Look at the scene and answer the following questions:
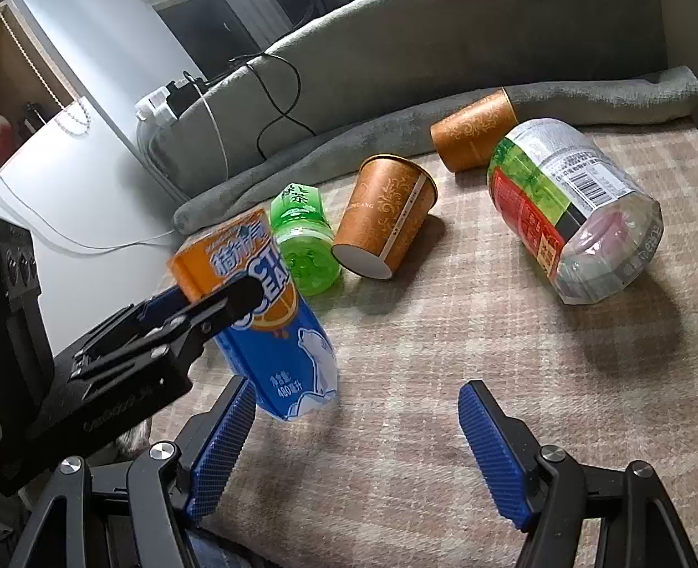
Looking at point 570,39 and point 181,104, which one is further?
point 181,104

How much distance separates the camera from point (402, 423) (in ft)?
0.602

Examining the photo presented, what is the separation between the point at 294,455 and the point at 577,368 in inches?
7.10

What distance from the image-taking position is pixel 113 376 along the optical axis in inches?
4.18

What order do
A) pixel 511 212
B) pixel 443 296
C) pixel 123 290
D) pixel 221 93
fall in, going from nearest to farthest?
1. pixel 511 212
2. pixel 443 296
3. pixel 221 93
4. pixel 123 290

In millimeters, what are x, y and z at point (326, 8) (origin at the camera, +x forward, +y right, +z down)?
(367, -33, -390)

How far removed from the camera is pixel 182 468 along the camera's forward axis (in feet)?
0.219

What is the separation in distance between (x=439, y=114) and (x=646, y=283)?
0.885 ft

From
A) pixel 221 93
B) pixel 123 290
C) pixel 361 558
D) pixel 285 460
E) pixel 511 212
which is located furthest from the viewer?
pixel 123 290

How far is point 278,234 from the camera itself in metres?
0.273

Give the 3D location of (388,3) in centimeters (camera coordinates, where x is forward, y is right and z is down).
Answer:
(27.2, 4.0, -30.1)

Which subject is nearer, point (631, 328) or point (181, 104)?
point (631, 328)

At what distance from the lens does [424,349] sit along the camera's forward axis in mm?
210

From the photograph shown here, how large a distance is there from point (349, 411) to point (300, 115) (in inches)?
15.05

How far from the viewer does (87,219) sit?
48.1cm

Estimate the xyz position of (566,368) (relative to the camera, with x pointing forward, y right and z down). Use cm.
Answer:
(15.2, 11.6, 4.5)

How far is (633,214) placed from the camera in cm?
11.9

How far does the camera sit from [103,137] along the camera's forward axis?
0.500 m

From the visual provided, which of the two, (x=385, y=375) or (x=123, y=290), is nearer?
(x=385, y=375)

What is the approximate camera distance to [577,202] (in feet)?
0.421

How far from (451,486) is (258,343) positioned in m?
0.125

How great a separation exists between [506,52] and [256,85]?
317 millimetres
